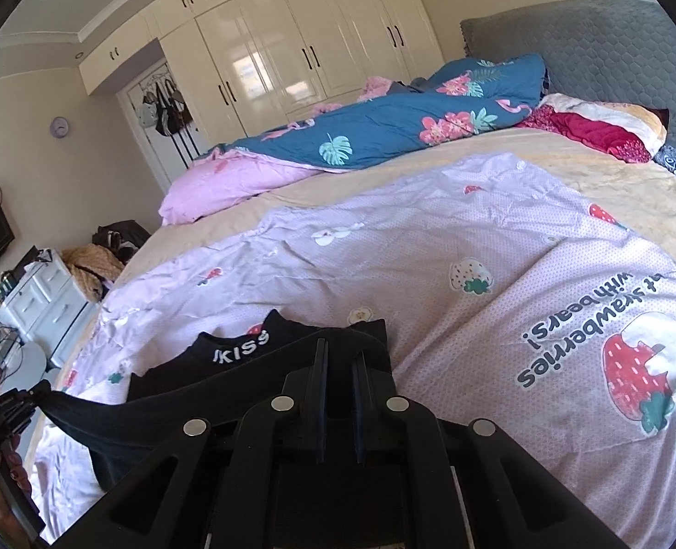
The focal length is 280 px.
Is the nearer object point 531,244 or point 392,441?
point 392,441

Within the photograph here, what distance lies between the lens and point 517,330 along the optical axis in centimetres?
23.9

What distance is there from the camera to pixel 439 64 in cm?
201.3

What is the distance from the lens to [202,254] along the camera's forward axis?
0.64m

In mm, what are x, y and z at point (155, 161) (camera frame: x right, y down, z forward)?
(-2218, -1388, 2708)

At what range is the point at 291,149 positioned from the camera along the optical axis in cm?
93.2

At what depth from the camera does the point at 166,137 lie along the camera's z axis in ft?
8.48

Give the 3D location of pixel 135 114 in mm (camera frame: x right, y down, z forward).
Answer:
(-2408, -1917, 2294)

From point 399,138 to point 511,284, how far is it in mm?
675

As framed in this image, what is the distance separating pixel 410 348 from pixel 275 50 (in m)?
2.62

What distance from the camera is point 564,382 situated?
175mm

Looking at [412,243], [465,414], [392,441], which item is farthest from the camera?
[412,243]

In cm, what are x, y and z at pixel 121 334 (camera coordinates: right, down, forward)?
(-51.1, 14.0, 50.8)

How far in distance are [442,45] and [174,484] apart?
305.0cm

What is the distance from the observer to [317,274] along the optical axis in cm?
44.2

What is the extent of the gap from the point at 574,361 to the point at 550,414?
0.202ft

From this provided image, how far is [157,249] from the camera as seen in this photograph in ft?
3.30

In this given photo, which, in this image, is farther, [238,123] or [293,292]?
[238,123]

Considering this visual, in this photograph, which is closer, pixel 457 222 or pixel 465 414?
pixel 465 414

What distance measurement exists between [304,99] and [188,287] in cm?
226.1

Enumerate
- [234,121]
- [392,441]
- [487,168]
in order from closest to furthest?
1. [392,441]
2. [487,168]
3. [234,121]

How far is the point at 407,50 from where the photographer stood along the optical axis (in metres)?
1.93

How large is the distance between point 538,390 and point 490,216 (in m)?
0.30
